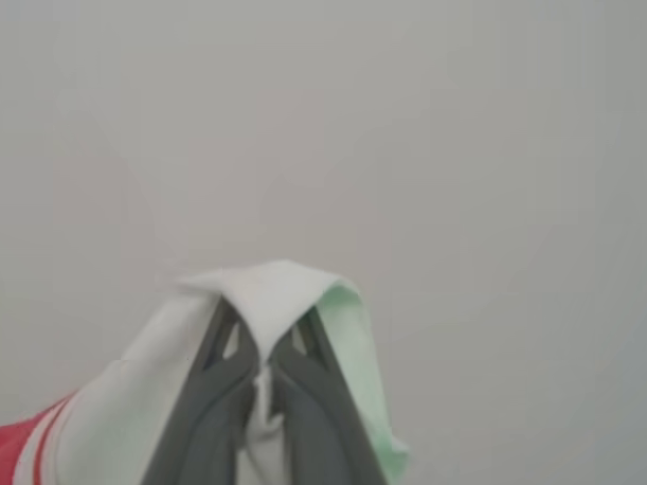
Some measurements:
1. How far back from the lens is pixel 541,238?
374 mm.
2. Has pixel 425,132 got more than 600 mm of space between it and the camera? Return a boolean.
False
3. How far is pixel 70,145 from me, looking through this camera?
383 mm.
4. If you measured straight from pixel 425,132 to pixel 70,145 with a ruler, what would you get?
265 mm.
